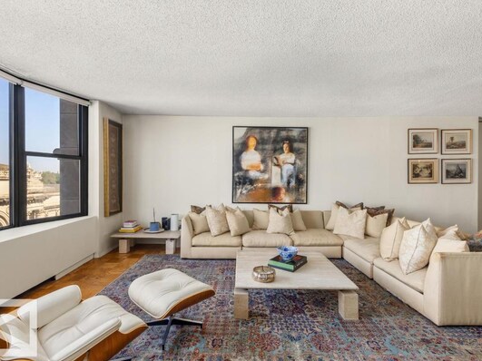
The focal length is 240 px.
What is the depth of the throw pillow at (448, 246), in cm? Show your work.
Endpoints: (433, 249), (469, 249)
Real size: about 34.4 cm
Apparent size = 469 - 433 = 36 px
Distance = focal length * real size / apparent size = 240 * 34.4 / 36 = 229.3 cm
